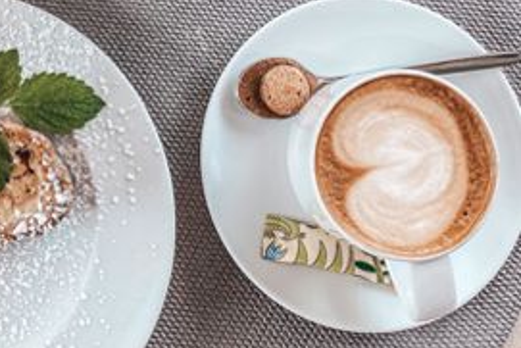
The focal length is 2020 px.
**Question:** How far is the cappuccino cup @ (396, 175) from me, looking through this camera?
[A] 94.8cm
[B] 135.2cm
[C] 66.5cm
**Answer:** A

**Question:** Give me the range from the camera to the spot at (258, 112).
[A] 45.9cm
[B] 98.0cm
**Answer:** B

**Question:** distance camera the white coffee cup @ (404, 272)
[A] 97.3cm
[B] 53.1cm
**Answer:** A

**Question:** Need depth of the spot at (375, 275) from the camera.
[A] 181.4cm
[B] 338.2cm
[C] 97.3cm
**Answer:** C

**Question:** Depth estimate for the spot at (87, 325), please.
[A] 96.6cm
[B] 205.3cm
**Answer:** A

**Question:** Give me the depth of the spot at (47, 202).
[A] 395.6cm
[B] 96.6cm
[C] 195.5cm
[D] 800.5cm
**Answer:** B

